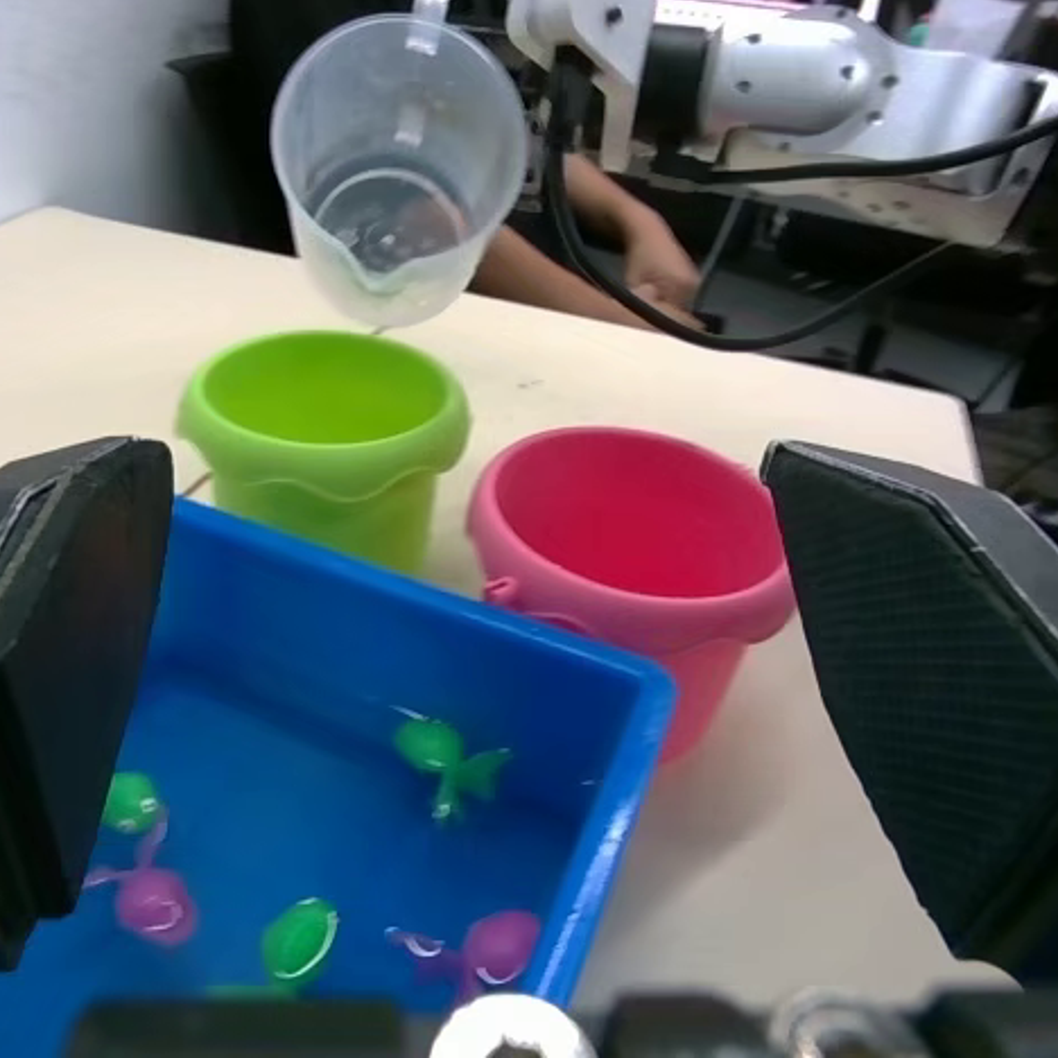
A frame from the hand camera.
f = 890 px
<question>Jaw opening for the cup located at (401,136)? Use cm. Leave out the unit.</question>
<answer>10.1</answer>
<question>depth check: the cup located at (401,136) vs the green fish located at (430,742), which is farther</question>
<answer>cup</answer>
